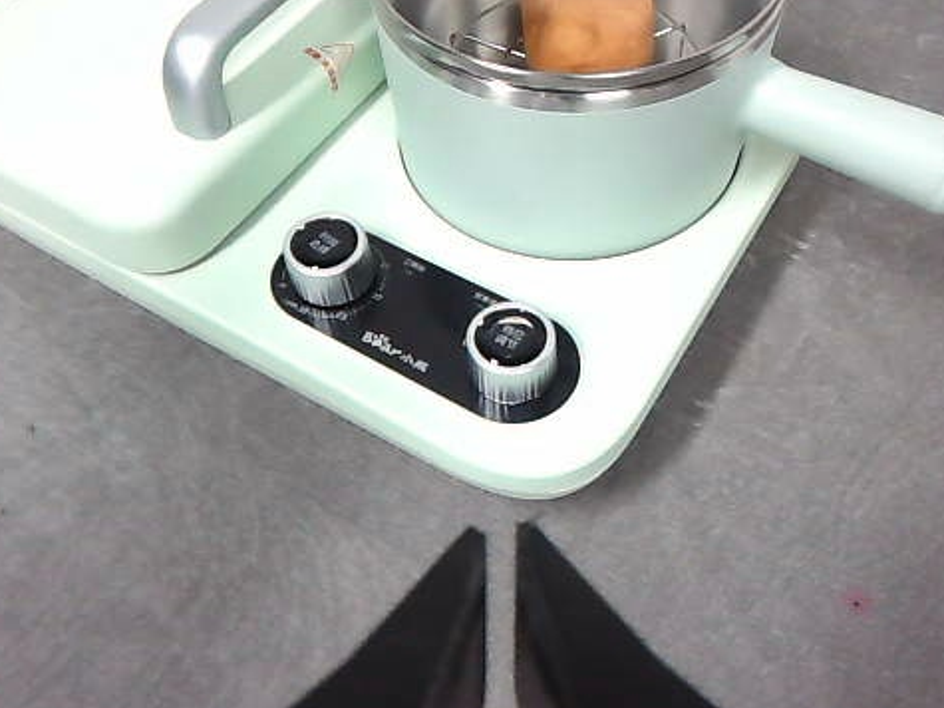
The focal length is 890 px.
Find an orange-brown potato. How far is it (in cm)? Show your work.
Position in the image: (589, 10)
Edges: (522, 5), (653, 3)
Apparent size = sqrt((653 - 522)^2 + (5 - 3)^2) = 131 px
Actual size: about 5.0 cm
Depth = focal length * actual size / apparent size = 890 * 5.0 / 131 = 34.0 cm
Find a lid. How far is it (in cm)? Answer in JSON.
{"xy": [36, 104], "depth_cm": 38.1}
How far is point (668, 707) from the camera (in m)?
0.077
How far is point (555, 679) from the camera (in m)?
0.084
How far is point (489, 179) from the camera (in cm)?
34.2
